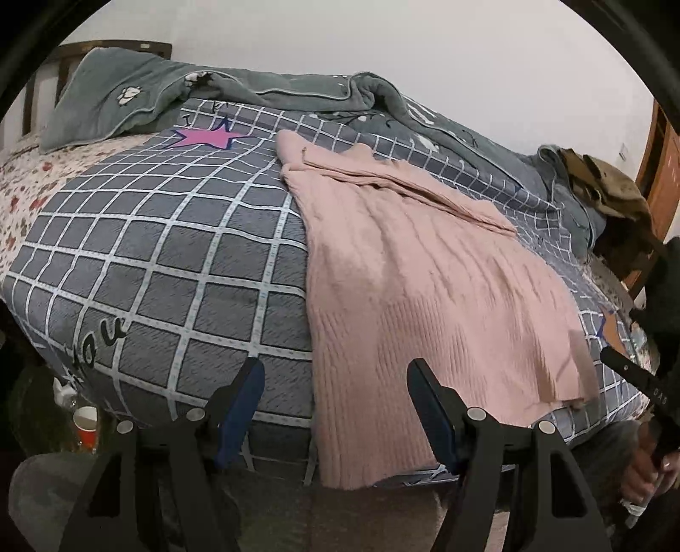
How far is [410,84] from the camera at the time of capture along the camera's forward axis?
0.693 meters

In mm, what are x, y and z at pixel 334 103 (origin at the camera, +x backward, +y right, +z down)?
(-479, -3, -436)

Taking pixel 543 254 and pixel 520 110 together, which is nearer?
pixel 543 254

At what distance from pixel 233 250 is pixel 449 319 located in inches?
6.06

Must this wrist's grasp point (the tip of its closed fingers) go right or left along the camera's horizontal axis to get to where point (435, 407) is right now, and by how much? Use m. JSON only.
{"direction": "right", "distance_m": 0.035}

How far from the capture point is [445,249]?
0.219 metres

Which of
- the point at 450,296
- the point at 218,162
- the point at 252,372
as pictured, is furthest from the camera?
the point at 218,162

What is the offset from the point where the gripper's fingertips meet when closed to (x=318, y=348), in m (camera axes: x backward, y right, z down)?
(-0.009, -0.009, -0.006)

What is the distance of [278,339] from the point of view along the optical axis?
14.9 cm

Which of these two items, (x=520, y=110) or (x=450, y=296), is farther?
(x=520, y=110)

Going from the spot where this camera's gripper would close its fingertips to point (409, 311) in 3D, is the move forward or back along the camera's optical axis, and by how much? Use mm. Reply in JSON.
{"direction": "forward", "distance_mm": 31}

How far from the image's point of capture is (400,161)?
0.466m

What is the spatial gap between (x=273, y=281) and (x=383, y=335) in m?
0.075

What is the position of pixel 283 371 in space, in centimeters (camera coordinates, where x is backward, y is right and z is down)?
(-13.9, -2.9, 4.2)

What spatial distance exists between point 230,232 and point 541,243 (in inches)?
24.43

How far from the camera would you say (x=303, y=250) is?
17.9 centimetres

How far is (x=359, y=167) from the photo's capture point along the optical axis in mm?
296

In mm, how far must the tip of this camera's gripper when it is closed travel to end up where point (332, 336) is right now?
17

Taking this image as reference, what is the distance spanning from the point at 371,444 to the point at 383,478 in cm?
2.1

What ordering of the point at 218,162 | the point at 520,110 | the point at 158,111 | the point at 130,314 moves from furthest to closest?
the point at 520,110
the point at 158,111
the point at 218,162
the point at 130,314

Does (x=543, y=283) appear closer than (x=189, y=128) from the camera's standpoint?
Yes

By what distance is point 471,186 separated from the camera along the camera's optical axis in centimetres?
53.8

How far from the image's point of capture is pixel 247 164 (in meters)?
0.278

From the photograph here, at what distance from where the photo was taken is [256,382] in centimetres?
10.0

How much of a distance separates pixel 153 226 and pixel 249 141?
0.297 meters

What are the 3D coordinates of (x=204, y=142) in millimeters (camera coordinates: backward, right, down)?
(-328, -210, -245)

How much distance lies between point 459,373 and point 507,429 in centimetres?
8.0
